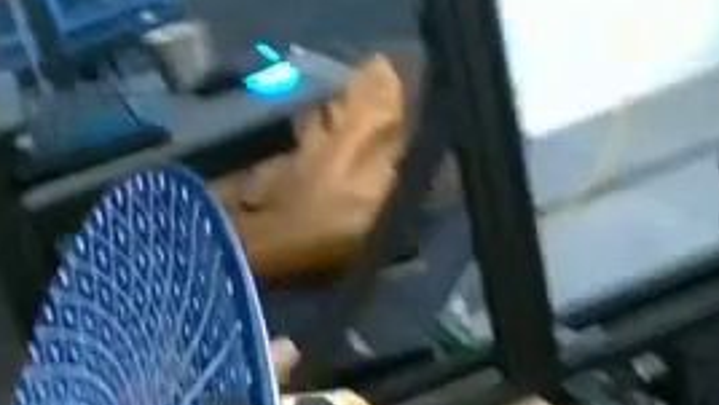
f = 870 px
The distance from the surface at (x=626, y=395) to the surface at (x=693, y=274) is 13.7 cm.
The difference in camera distance, the surface at (x=358, y=159) minus the surface at (x=368, y=272), is 82.7 cm.
For the surface at (x=360, y=95) versus the surface at (x=626, y=395), the deeper object is the surface at (x=360, y=95).
From the surface at (x=647, y=333) to the surface at (x=360, y=95) it is 87.4 cm.
As far as I can tell, the surface at (x=647, y=333) is 68.7 cm from the camera.
